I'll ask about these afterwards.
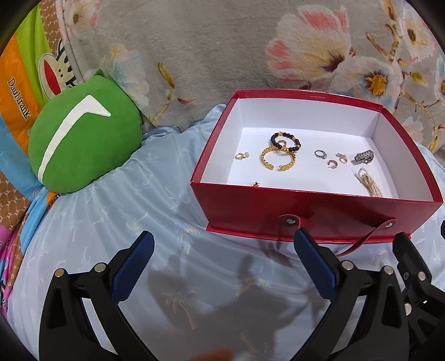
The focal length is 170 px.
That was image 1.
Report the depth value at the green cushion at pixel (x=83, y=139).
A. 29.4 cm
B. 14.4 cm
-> A
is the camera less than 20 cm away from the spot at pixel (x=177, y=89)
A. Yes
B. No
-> B
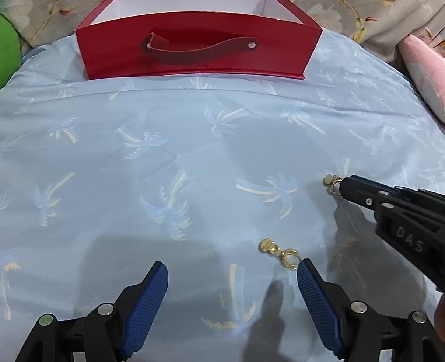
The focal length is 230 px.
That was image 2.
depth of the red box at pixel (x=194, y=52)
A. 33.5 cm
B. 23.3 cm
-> B
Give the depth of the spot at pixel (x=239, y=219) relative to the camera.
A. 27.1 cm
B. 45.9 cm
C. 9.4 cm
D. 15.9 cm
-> D
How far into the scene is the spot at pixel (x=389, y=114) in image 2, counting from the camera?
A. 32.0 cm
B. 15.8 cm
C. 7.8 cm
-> A
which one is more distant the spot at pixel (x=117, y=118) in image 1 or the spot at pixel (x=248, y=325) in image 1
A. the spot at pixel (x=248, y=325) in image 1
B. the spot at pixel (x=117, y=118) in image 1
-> B
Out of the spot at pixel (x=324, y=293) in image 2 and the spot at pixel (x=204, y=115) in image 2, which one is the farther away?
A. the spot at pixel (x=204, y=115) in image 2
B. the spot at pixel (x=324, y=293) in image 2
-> A
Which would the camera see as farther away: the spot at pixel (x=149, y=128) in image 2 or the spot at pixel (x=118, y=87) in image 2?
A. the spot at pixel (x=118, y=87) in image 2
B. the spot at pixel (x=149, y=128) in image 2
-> A
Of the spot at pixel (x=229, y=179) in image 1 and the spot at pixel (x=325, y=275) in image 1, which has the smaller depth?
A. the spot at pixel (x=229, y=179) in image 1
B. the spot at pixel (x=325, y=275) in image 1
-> B
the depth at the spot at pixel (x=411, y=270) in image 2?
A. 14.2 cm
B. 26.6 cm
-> A
